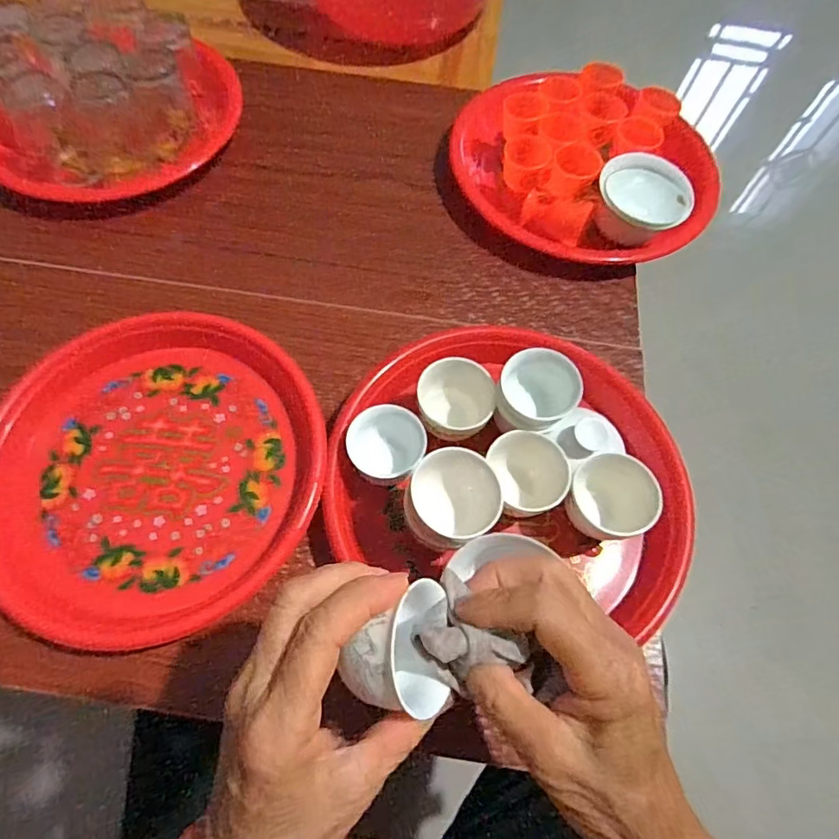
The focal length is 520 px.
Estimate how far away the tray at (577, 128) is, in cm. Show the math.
Edge pixels: (449, 163), (717, 163)
True size ≈ 25.5 cm
Apparent size = 717 − 449 = 268 px
Depth = focal length × true size / apparent size = 520 × 25.5 / 268 = 49.5 cm
